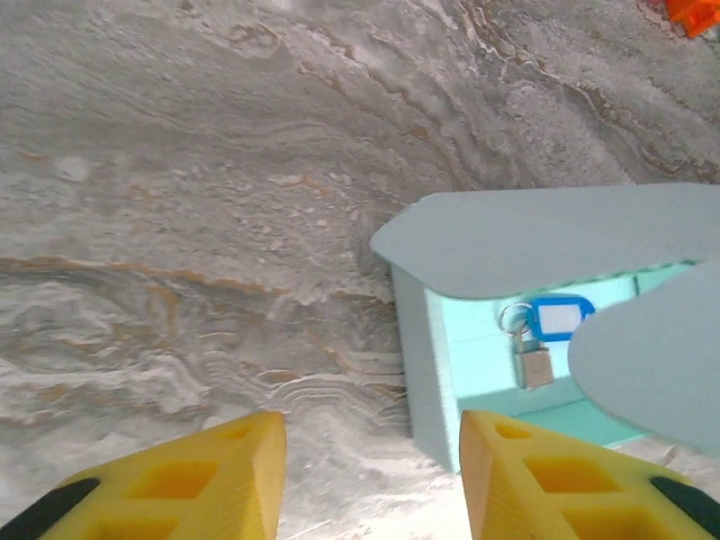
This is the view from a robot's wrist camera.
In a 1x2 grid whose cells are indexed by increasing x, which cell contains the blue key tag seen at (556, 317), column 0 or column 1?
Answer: Column 1.
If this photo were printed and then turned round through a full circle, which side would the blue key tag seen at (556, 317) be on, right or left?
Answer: Right.
